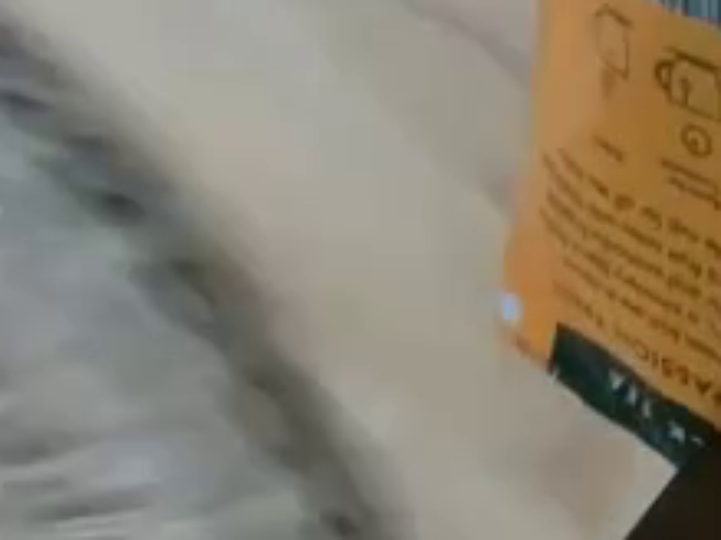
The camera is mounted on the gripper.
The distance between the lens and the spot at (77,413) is 20.9 centimeters.
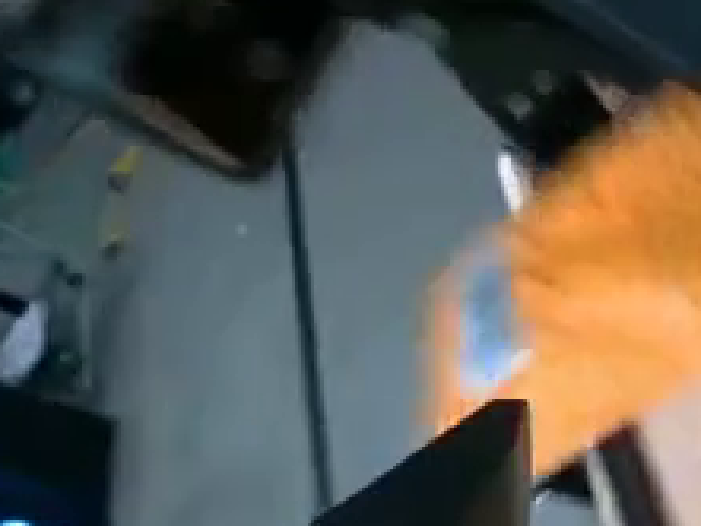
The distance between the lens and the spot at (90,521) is 366.7 centimeters.
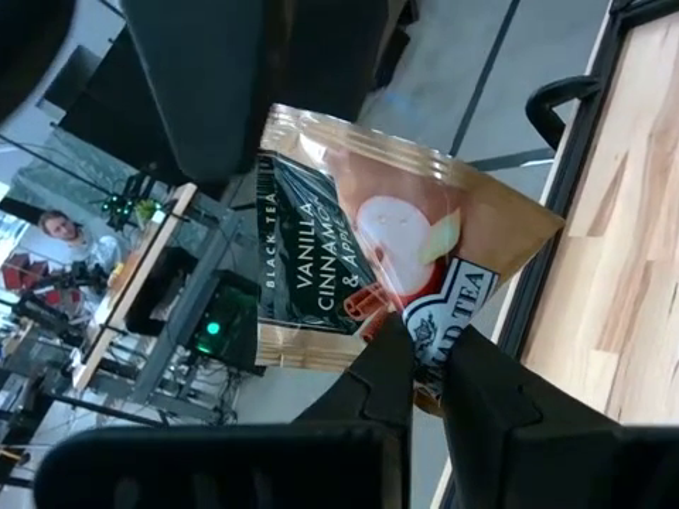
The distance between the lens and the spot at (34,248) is 322.8 centimeters.
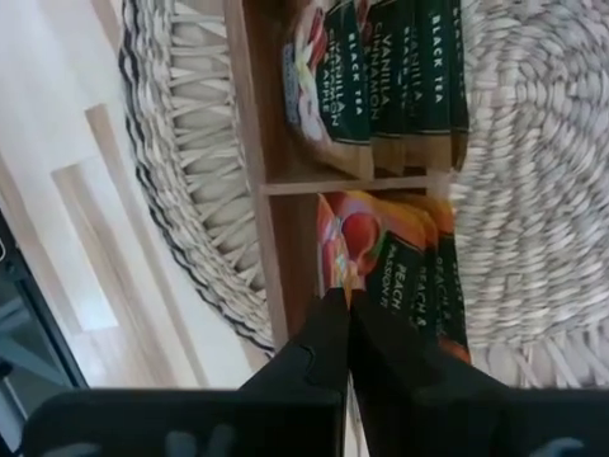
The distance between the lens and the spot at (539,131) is 18.3 centimeters.
